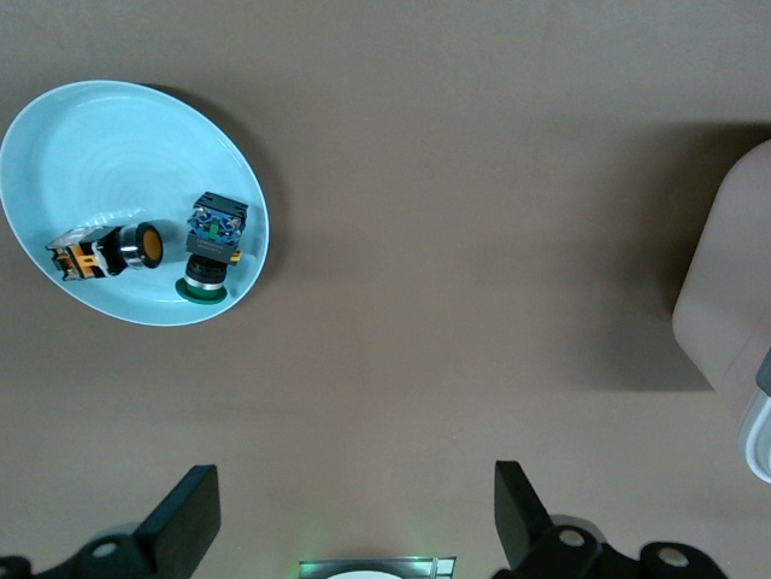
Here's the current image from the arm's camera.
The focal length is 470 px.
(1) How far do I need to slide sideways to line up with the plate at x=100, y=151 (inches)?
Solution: Relative to the jaws, the side-to-side position of the plate at x=100, y=151 is 7.7 in to the left.
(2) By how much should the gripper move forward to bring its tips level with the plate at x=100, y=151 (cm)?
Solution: Looking down the gripper's axis, the fingertips are behind the plate at x=100, y=151 by 17.8 cm.
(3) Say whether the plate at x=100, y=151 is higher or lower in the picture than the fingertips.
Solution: In the picture, the plate at x=100, y=151 appears higher than the fingertips.
